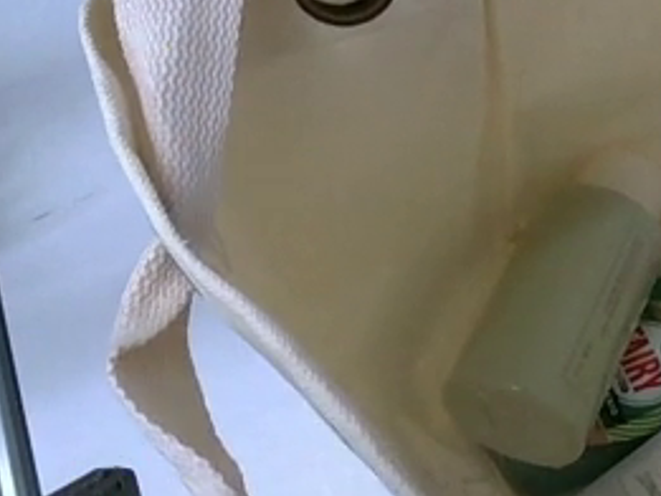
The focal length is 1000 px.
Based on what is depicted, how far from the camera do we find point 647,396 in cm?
47.0

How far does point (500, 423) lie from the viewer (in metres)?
0.435

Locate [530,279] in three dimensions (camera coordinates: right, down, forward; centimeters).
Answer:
(9.2, 1.5, 45.0)

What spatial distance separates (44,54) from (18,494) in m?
0.340

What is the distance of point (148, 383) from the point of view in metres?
0.218

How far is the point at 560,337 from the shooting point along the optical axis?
1.392 ft

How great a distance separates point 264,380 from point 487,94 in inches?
11.10

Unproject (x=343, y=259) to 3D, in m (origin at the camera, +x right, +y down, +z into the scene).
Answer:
(0.005, 0.005, 0.386)

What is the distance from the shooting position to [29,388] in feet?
2.137

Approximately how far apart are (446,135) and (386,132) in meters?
0.041

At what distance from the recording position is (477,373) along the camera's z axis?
16.89 inches

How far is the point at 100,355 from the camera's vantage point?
0.645 m

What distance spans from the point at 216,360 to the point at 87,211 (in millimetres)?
159

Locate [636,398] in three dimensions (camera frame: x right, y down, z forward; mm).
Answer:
(150, 74, 471)

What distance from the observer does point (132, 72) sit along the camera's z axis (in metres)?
0.240

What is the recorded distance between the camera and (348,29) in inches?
11.15
